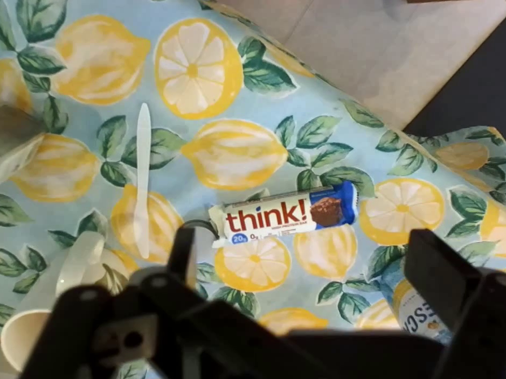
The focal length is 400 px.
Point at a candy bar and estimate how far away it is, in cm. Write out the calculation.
Pixel: (300, 211)
Edges: (216, 227), (357, 200)
Size in the image = sqrt((357 - 216)**2 + (227 - 200)**2) = 144 px
True size ~ 13.1 cm
Depth = focal length * true size / size in the image = 400 * 13.1 / 144 = 36.4 cm
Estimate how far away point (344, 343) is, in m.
0.093
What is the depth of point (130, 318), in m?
0.111
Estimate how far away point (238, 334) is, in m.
0.087
